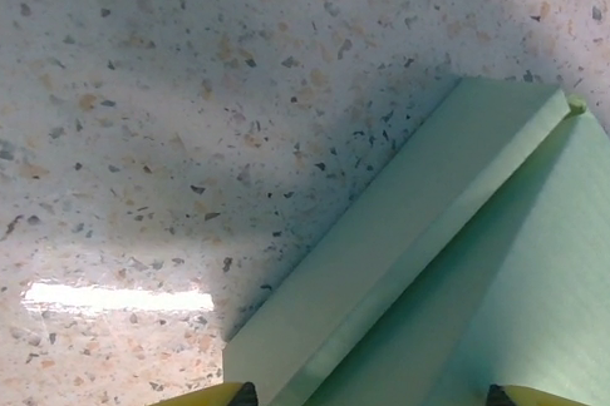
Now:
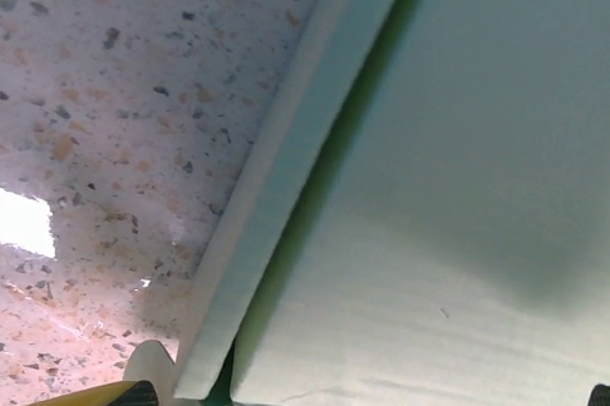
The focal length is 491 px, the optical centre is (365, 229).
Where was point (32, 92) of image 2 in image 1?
[180, 314]
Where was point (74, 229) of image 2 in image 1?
hidden
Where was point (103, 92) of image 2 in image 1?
[227, 299]
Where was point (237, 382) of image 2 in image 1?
out of view
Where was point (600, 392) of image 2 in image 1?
on the gripper
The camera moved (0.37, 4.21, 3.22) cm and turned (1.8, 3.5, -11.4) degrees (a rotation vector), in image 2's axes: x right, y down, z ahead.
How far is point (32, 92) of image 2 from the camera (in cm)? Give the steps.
Match in image 1: (180, 314)
Lens distortion: small
Corrected for the turn = (180, 314) rotated by (-1.8, -3.5, 11.4) degrees = (129, 290)
Shift in y = 290 − 92 = 198 px
Pixels from centre = 290 − 229 = 61 px
Depth = (focal length × move down − pixels from centre × move ahead) / shift = (491 × 4.21 − 61 × 3.22) / 198 = (2067.11 − 196.42) / 198 = 1870.69 / 198 = 9.4 cm
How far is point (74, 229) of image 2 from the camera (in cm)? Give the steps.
Match in image 1: hidden, so can't triangulate
Depth ≈ 10.6 cm
